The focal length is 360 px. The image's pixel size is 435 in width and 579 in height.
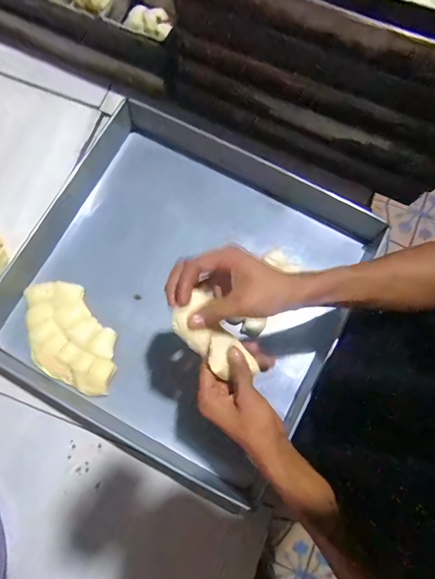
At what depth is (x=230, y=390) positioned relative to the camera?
38.4 cm

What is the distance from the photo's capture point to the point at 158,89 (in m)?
0.643

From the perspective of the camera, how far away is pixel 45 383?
53.6 centimetres

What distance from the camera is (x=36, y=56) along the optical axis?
68.0 cm

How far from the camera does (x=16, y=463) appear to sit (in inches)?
19.77

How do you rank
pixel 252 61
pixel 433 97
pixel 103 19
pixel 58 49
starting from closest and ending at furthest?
1. pixel 433 97
2. pixel 252 61
3. pixel 103 19
4. pixel 58 49

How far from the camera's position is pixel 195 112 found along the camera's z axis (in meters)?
0.663

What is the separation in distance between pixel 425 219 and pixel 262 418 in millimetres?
1639

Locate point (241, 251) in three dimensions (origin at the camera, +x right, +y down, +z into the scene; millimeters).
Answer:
(23, -35, 349)

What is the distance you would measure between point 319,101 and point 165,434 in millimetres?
528

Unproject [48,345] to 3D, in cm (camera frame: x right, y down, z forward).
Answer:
(-25.0, 8.6, 52.2)

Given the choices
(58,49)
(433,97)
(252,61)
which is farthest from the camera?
(58,49)

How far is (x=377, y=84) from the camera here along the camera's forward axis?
463mm

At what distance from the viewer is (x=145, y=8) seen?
23.27 inches

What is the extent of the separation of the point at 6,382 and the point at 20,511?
185 millimetres

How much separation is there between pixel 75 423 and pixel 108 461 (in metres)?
0.074

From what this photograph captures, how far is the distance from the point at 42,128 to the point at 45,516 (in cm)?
63.9

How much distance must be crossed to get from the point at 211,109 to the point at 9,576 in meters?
0.765

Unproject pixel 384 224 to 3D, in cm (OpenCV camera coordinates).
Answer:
(24.8, -9.3, 54.6)

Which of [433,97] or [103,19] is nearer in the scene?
[433,97]

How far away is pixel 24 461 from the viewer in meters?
0.502

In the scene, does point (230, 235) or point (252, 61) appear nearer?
point (252, 61)

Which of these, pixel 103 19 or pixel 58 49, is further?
pixel 58 49
